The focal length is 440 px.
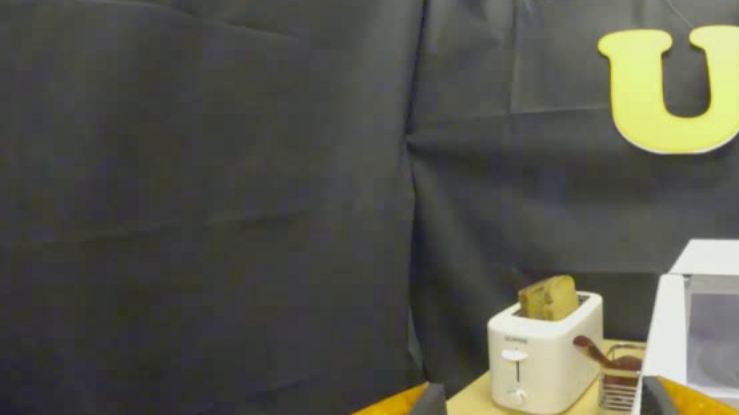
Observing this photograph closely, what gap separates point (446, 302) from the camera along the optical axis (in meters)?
1.041

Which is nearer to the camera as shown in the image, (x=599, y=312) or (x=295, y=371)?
(x=599, y=312)

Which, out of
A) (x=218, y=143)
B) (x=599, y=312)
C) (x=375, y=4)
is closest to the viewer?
(x=599, y=312)

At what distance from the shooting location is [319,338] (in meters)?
0.849

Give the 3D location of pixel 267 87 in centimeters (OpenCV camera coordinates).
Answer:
(-21.8, -25.5, 80.6)

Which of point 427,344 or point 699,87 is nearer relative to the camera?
point 699,87

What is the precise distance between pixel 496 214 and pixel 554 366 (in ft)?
1.587

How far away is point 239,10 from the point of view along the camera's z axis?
751mm

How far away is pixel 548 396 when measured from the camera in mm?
522

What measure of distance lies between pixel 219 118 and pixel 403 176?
487mm

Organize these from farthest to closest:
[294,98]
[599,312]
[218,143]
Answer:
[294,98]
[218,143]
[599,312]

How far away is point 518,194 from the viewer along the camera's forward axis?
2.949 feet

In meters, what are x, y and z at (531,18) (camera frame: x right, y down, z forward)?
(0.367, -0.548, 0.921)

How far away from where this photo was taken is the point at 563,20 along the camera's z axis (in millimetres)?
863

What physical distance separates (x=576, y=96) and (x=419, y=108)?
398mm

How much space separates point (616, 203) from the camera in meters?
0.758

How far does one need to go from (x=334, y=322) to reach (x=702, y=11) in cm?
112.3

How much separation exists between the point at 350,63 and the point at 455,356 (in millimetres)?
865

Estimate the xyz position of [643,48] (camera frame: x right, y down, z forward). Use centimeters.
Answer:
(55.7, -40.2, 71.7)

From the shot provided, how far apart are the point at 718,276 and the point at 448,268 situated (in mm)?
694

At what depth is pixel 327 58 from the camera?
0.902m

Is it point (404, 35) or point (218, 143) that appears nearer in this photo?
point (218, 143)

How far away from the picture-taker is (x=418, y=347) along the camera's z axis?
112.6 cm
